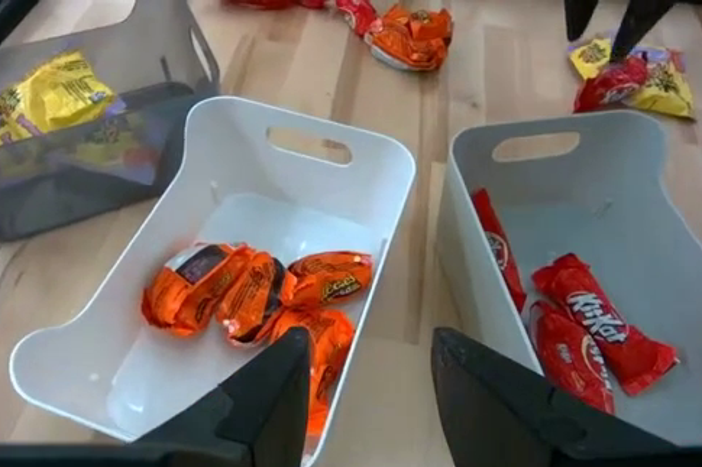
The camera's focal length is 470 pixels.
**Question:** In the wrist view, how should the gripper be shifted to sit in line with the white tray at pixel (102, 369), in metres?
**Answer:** 0.135 left; 0.086 down

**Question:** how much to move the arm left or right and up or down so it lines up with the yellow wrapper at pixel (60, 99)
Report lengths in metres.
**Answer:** 0.207 left; 0.053 up

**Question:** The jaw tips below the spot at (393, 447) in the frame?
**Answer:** No

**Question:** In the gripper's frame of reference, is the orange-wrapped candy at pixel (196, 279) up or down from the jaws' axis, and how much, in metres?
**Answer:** 0.046 down

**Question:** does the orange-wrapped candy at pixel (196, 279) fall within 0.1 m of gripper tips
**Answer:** No

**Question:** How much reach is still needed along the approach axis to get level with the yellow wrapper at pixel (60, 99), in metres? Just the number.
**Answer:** 0.261

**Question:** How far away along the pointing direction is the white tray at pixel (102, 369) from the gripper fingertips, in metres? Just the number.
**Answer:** 0.124

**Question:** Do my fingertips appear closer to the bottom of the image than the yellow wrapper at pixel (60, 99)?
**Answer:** Yes

